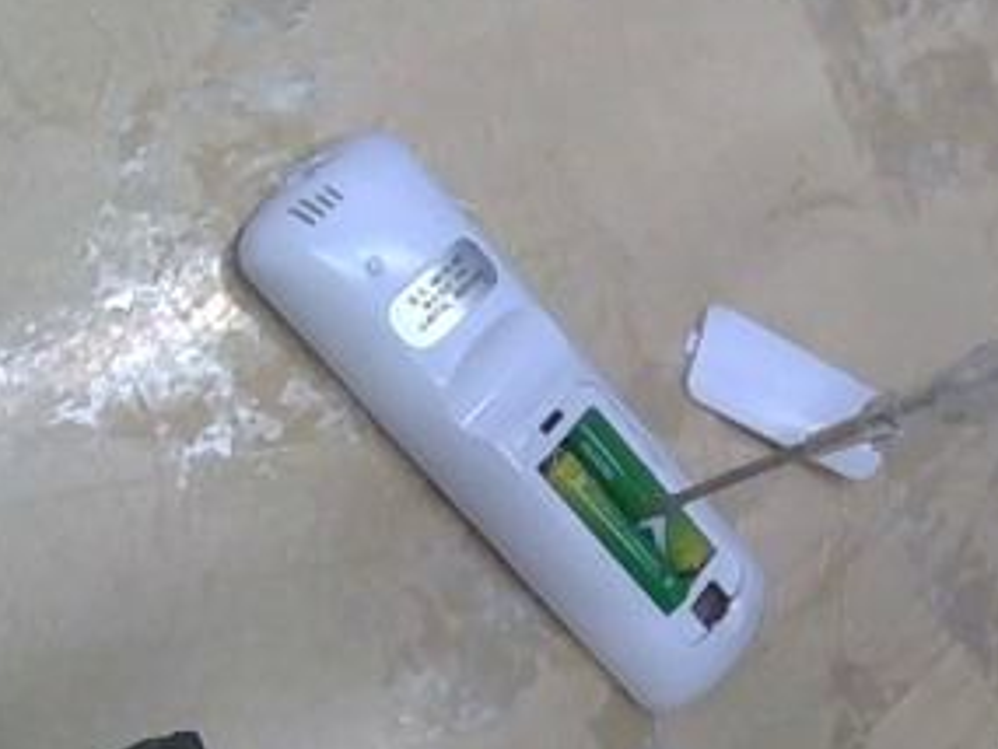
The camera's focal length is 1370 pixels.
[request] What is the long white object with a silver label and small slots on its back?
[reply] It is a remote control lying face down.
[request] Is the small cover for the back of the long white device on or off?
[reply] Off, lying beside it
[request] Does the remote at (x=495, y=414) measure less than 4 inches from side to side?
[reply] yes
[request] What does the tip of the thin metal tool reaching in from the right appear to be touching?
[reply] It appears to be touching the green and yellow batteries.
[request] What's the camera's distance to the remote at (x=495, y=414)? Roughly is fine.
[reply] approx. 11 inches
